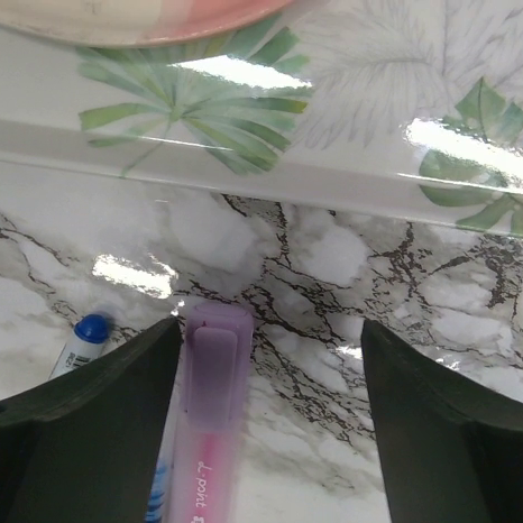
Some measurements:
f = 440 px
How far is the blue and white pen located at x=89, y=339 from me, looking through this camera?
152 millimeters
